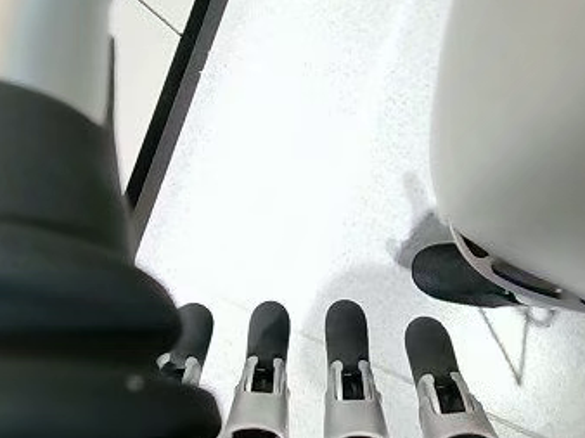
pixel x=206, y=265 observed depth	74 cm
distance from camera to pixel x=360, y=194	70 cm
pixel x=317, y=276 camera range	70 cm
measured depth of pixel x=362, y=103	71 cm
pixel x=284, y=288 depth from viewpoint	71 cm
